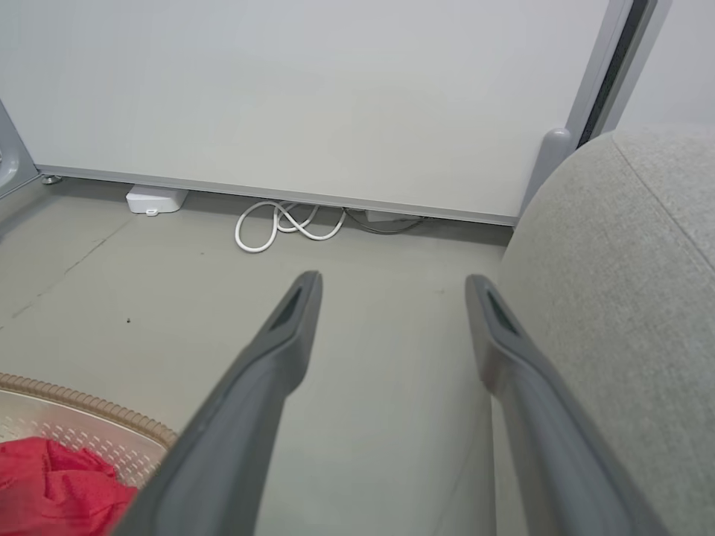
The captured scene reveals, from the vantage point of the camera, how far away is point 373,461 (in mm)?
400

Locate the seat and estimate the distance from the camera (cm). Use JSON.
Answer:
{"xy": [667, 298], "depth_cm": 14.3}

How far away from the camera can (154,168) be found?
0.69m

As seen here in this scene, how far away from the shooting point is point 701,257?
14.2 centimetres

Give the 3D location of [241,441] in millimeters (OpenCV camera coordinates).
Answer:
(-20, 31, 66)

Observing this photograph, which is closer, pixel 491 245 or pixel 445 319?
pixel 445 319

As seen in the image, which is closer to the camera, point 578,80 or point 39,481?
point 39,481

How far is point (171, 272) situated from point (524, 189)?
60.2 centimetres

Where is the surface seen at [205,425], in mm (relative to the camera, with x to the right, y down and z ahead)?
(-26, 27, 65)

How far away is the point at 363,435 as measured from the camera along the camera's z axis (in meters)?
0.42

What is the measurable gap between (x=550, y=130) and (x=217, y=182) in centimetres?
57.2

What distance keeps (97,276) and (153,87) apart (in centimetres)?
31.4

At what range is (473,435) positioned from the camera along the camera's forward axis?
418mm

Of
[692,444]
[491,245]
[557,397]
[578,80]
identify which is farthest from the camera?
[491,245]

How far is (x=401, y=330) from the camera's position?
53.5 cm

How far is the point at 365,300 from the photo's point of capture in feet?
1.91

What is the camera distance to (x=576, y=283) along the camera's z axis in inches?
8.05

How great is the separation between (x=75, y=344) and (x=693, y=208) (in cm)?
66.9
